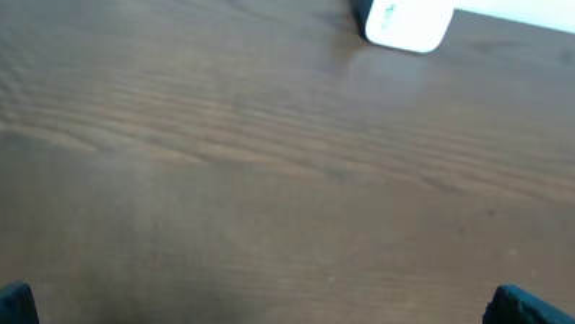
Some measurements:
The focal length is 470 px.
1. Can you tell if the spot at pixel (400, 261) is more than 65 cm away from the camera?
No.
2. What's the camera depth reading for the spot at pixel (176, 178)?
30.1 cm.
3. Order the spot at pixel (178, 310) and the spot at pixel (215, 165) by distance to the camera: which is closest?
The nearer one is the spot at pixel (178, 310).
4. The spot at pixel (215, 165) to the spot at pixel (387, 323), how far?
That's roughly 14.6 cm.
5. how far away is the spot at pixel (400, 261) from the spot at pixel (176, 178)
That's roughly 15.4 cm.
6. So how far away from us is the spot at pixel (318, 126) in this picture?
The spot at pixel (318, 126) sits about 38.1 cm away.
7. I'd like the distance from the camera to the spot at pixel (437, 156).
39.8 cm or so.
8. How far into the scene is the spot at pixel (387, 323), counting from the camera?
It's about 27.3 cm away.
